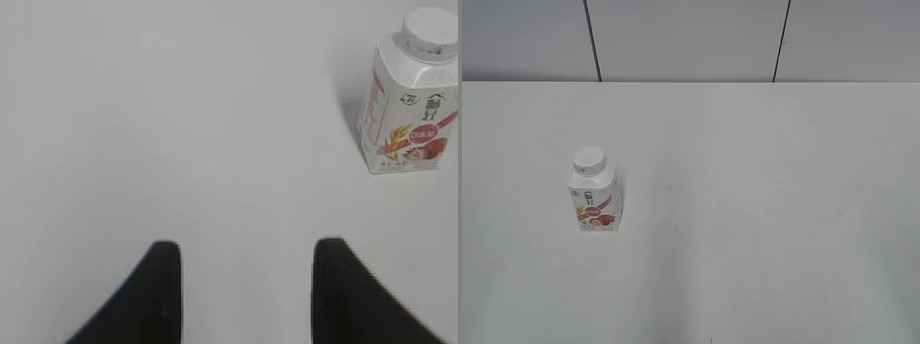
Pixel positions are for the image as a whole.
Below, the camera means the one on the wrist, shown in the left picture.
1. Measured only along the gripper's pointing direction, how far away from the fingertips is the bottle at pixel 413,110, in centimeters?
Around 24.5 centimeters forward.
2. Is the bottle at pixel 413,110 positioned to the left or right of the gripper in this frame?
Should be right.
